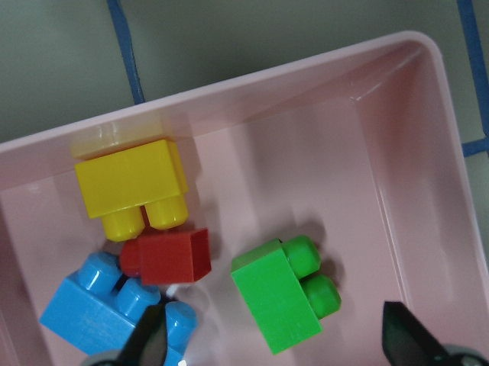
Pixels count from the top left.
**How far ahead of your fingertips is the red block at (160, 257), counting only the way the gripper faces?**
3.0in

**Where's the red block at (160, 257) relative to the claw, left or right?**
left

